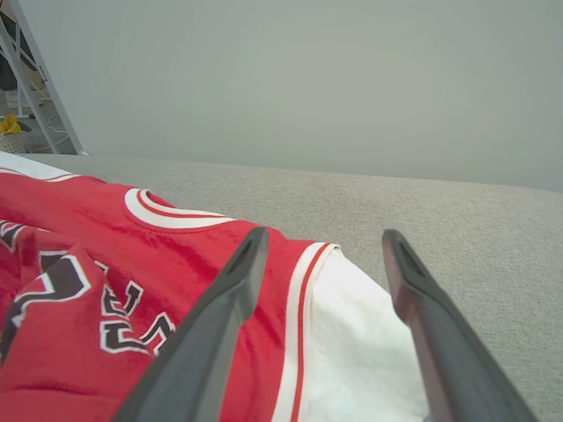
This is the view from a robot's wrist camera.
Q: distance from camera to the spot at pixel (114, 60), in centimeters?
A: 63.4
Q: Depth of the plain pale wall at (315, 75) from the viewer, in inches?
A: 20.6
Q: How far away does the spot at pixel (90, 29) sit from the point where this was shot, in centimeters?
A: 61.0
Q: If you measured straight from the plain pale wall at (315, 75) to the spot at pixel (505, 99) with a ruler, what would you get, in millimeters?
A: 333
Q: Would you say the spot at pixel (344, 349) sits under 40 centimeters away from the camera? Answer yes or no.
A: yes
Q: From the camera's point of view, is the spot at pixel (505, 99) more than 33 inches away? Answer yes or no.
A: no
